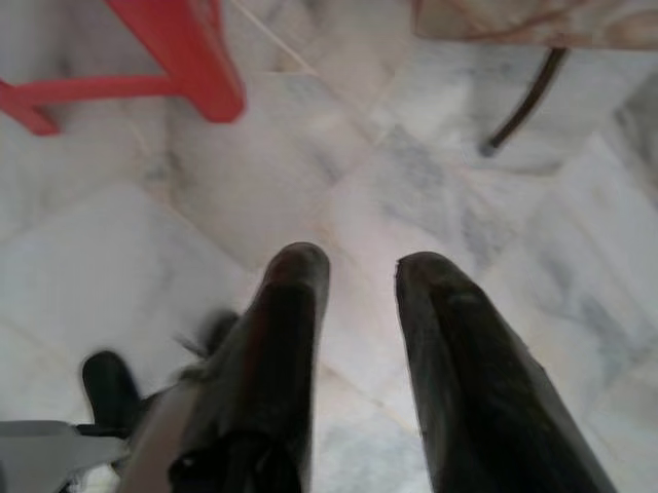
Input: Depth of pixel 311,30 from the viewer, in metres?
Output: The depth is 0.669m.
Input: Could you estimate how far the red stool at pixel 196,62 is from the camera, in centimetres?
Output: Around 48.1cm.
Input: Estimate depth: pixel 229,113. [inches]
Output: It's about 24.8in away.
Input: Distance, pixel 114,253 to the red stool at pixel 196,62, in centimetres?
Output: Somewhere around 32.3cm.
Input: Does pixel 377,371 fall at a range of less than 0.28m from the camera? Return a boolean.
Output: false
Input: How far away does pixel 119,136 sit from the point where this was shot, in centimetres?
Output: 63.8cm or so.
